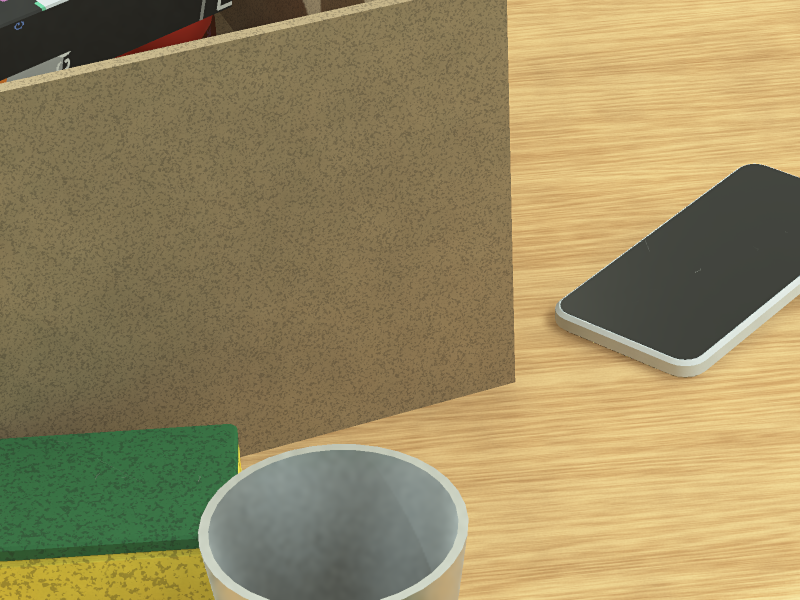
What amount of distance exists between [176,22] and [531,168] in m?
0.19

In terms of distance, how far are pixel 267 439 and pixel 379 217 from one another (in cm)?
9.6

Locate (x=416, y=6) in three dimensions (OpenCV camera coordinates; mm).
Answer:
(6, -100, 856)

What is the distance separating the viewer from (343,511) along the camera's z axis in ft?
2.60

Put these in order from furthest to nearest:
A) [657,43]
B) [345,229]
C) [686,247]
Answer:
[657,43]
[686,247]
[345,229]

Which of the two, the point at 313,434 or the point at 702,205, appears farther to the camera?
the point at 702,205

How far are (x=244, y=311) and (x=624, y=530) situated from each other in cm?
15.5

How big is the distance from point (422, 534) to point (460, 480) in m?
0.13

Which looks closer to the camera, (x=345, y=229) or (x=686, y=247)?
(x=345, y=229)

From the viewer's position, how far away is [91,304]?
867 mm

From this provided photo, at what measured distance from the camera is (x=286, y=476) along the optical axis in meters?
0.78

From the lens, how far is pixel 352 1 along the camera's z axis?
101.5 cm

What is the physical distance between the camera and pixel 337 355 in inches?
36.19

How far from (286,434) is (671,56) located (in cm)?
33.4

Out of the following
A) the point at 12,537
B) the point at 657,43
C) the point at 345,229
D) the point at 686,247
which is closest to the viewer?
the point at 12,537

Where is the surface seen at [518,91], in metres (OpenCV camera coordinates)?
(0.054, -0.095, 1.147)

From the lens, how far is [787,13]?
119.9 centimetres

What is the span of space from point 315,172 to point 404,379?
10.1cm

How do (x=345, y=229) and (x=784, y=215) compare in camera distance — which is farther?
(x=784, y=215)

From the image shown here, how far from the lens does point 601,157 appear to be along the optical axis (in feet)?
3.59

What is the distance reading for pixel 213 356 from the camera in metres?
0.90

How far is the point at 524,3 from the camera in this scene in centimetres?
121.9

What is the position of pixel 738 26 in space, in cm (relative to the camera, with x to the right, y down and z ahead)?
(16.0, -12.9, 119.0)
